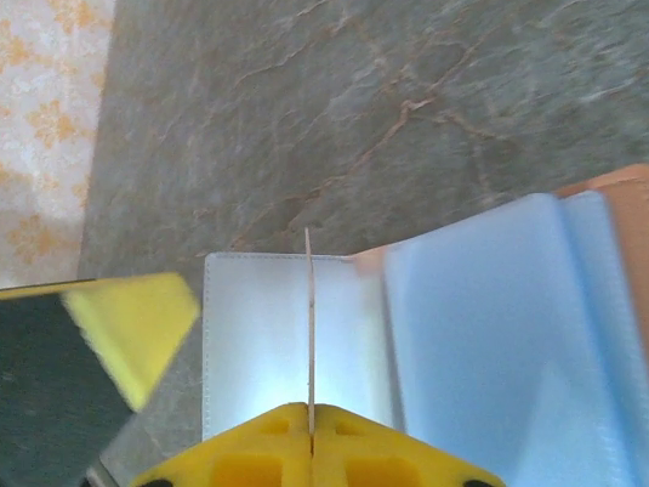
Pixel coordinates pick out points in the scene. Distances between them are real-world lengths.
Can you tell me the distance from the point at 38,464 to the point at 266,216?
0.155 m

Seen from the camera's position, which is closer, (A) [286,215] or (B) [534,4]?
(B) [534,4]

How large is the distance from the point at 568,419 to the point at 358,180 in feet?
0.381

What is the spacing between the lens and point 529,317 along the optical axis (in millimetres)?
125

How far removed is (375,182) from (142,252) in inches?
9.72

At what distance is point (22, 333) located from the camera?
0.356ft

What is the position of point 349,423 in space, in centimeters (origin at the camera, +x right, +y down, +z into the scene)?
(0.4, 3.1, 8.2)

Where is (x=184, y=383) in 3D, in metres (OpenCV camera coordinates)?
(-0.086, 0.086, 0.290)

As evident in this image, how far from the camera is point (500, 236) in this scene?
0.134 m

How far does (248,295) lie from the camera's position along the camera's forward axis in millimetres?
156

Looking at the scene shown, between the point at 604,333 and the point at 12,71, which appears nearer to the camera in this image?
the point at 604,333

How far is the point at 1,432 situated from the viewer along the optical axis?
106 mm

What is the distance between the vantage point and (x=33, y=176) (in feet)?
1.821

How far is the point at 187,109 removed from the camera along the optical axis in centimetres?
34.0

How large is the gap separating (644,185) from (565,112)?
3.1cm

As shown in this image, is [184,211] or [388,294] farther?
[184,211]

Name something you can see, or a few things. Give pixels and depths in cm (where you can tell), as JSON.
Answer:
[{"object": "open card holder", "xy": [470, 327], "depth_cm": 13.8}, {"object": "credit card", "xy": [311, 315]}]

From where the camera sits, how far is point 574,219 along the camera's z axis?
12.6 centimetres
